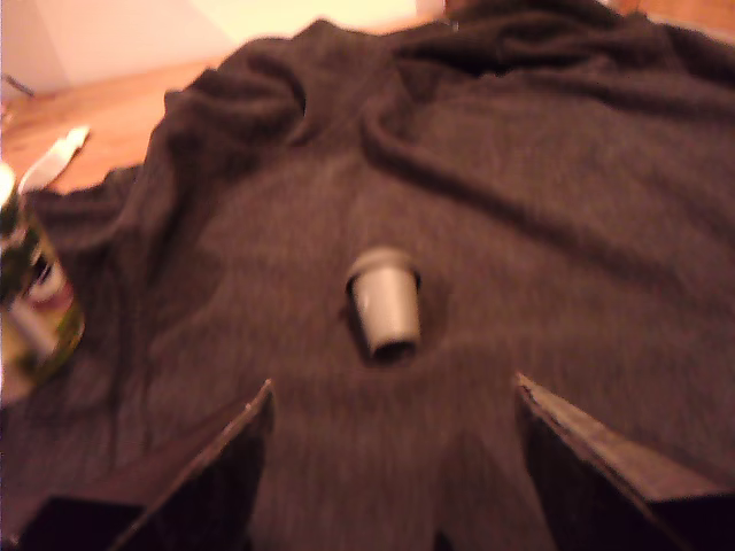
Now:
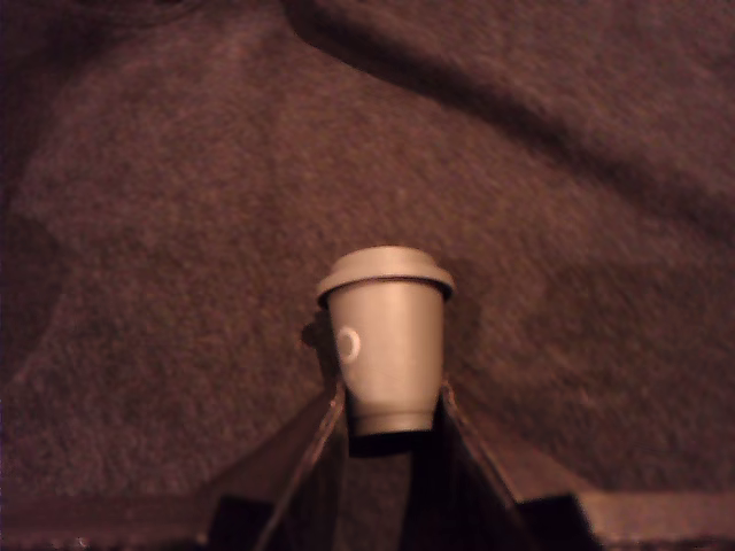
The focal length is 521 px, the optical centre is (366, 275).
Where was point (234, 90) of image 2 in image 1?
[327, 192]
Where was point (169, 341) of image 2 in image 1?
[276, 309]
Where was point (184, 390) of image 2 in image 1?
[281, 332]
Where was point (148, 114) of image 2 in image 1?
[276, 203]
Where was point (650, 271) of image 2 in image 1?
[572, 291]
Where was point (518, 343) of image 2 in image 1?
[479, 322]
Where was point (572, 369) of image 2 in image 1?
[510, 336]
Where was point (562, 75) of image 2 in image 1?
[534, 186]
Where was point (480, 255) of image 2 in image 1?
[464, 278]
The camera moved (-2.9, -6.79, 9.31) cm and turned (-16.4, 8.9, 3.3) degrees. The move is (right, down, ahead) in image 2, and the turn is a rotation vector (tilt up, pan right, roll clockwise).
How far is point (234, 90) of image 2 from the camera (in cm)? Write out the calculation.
Same point in image 1: (327, 192)
Lens distortion: small
With the camera's turn undone = (327, 192) rotated by (16.4, -8.9, -3.3) degrees = (226, 28)
Shift in y = 28 − 90 = -62 px
Pixels from centre = 28 − 275 = -247 px
Depth = (focal length × move down − pixels from centre × move ahead) / shift = (521 × (-6.79) − (-247) × 9.31) / (-62) = (-3537.59 − (-2299.57)) / (-62) = -1238.02 / (-62) = 20.0 cm
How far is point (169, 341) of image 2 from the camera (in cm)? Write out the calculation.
Same point in image 1: (276, 309)
Lens distortion: small
With the camera's turn undone = (276, 309) rotated by (16.4, -8.9, -3.3) degrees = (184, 164)
Shift in y = 164 − 341 = -177 px
Pixels from centre = 164 − 275 = -111 px
Depth = (focal length × move down − pixels from centre × move ahead) / shift = (521 × (-6.79) − (-111) × 9.31) / (-177) = (-3537.59 − (-1033.41)) / (-177) = -2504.18 / (-177) = 14.1 cm
